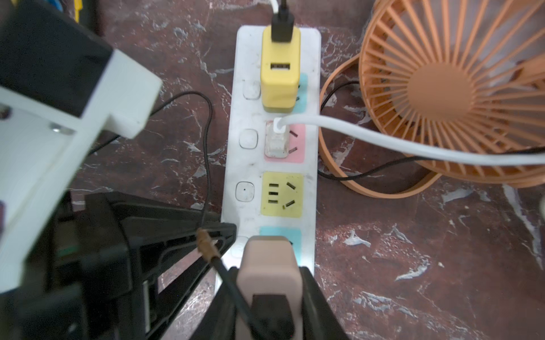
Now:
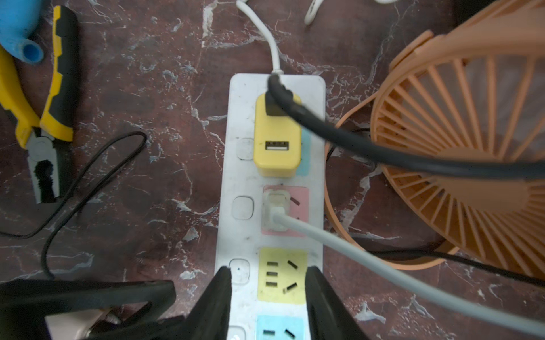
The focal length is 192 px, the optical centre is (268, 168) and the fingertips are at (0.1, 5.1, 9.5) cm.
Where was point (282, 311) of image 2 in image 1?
[282, 223]
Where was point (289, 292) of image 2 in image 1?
[288, 208]
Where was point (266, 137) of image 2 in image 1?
[271, 59]
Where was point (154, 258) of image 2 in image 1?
[167, 192]
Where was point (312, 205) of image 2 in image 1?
[308, 137]
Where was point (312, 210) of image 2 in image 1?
[308, 141]
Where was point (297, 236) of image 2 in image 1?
[296, 162]
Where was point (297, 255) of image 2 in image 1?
[295, 178]
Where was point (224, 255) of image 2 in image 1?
[232, 179]
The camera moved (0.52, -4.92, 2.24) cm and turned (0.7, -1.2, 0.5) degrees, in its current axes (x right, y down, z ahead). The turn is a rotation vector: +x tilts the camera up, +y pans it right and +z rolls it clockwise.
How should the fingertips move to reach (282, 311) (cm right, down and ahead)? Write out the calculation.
In image 1: (282, 223)
Lens distortion: small
Without the rotation = (282, 223) rotated by (-0.7, 1.2, -0.5) degrees = (287, 226)
Parallax in y = 226 − 311 = -85 px
Pixels from centre = 226 − 168 = 58 px
Depth = (focal length × move down − pixels from centre × move ahead) / parallax = (192 × (-4.92) − 58 × 2.24) / (-85) = (-944.64 − 129.92) / (-85) = -1074.56 / (-85) = 12.6 cm
Right of the camera ≈ 1.0 cm
Down from the camera ≈ 8.8 cm
Offset = (right, down, depth) − fingertips = (1.0, 8.8, 12.6) − (0.1, 5.1, 9.5) = (0.9, 3.7, 3.1) cm
Is that point where the fingertips would close? no
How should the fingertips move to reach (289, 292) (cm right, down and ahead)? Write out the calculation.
In image 1: (288, 208)
Lens distortion: small
Without the rotation = (288, 208) rotated by (-0.7, 1.2, -0.5) degrees = (292, 210)
Parallax in y = 210 − 292 = -82 px
Pixels from centre = 210 − 168 = 42 px
Depth = (focal length × move down − pixels from centre × move ahead) / parallax = (192 × (-4.92) − 42 × 2.24) / (-82) = (-944.64 − 94.08) / (-82) = -1038.72 / (-82) = 12.7 cm
Right of the camera ≈ 1.4 cm
Down from the camera ≈ 7.7 cm
Offset = (right, down, depth) − fingertips = (1.4, 7.7, 12.7) − (0.1, 5.1, 9.5) = (1.3, 2.6, 3.2) cm
Is that point where the fingertips would close? no
